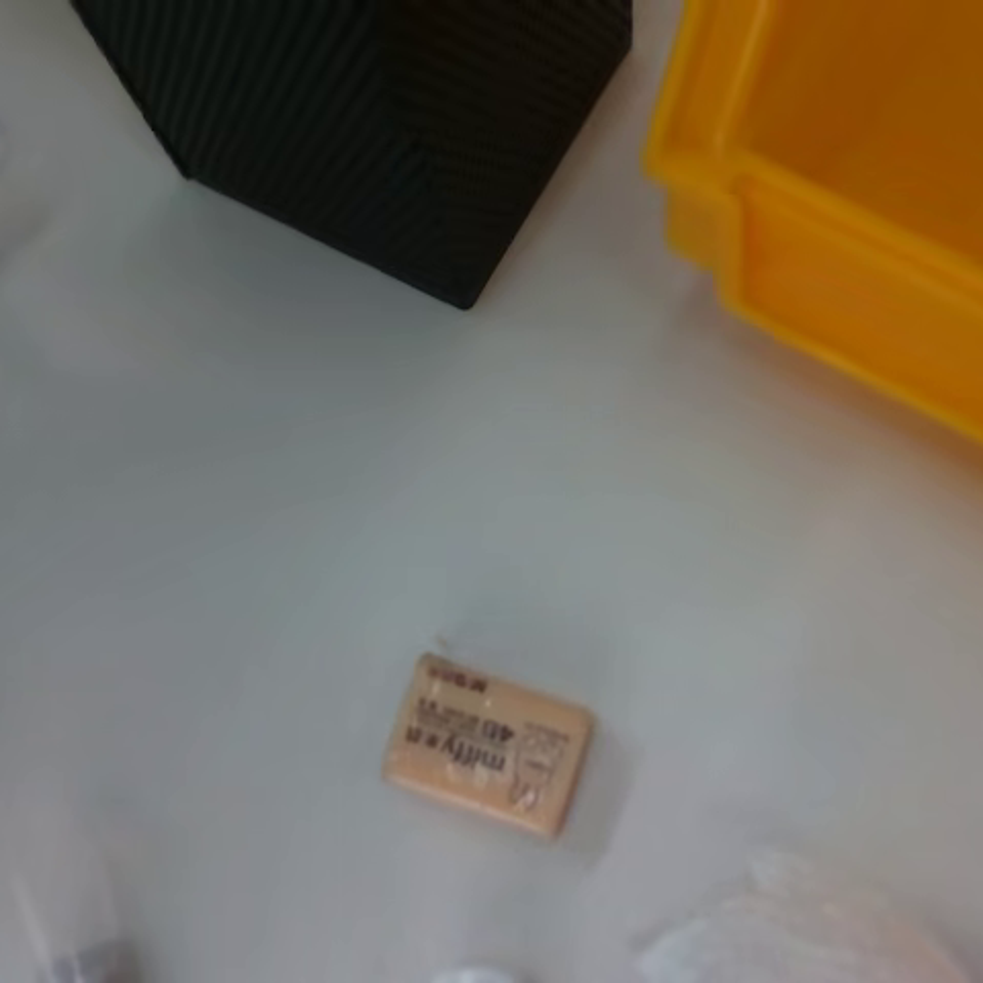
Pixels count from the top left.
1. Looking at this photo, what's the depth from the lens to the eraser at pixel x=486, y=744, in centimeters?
about 21.2 centimeters
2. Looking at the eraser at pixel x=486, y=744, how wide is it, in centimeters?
about 2.2 centimeters
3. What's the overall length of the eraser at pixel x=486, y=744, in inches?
about 1.3 inches
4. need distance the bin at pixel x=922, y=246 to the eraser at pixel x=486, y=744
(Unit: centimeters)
about 10.6 centimeters
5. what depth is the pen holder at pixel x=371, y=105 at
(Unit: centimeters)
about 19.7 centimeters
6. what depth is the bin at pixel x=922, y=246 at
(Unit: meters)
about 0.175 meters
